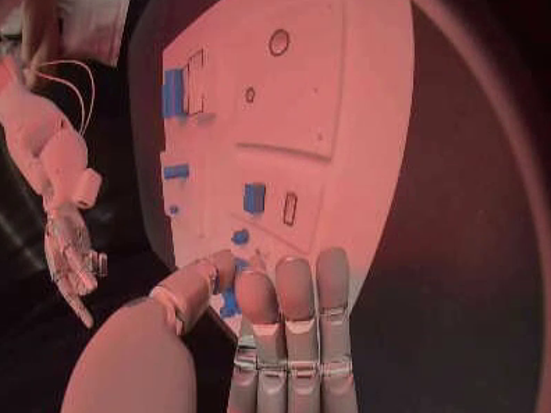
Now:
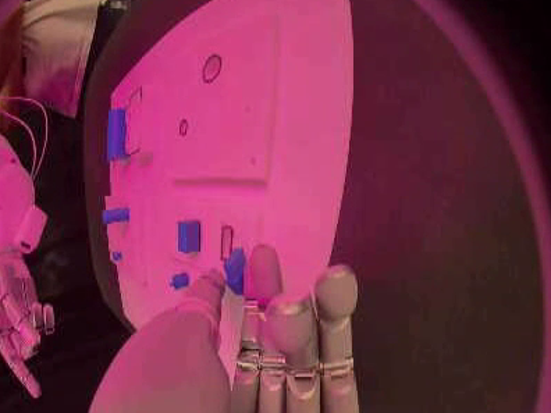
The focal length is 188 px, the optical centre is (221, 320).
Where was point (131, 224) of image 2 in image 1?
[190, 180]
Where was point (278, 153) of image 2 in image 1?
[343, 135]
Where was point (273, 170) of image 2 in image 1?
[337, 149]
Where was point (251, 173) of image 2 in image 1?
[317, 149]
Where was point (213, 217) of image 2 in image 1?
[278, 183]
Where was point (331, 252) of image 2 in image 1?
[383, 233]
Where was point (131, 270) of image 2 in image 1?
[188, 223]
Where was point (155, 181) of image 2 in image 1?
[217, 142]
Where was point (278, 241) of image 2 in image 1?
[338, 214]
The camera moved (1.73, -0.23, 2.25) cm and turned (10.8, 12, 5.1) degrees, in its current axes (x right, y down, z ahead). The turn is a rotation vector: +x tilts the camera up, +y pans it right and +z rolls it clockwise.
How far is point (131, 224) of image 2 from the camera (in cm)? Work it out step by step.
In image 1: (190, 180)
Lens distortion: too large to triangulate
Depth ≈ 24.7 cm
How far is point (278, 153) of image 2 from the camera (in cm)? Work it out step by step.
In image 1: (343, 135)
Lens distortion: too large to triangulate
Depth ≈ 10.7 cm
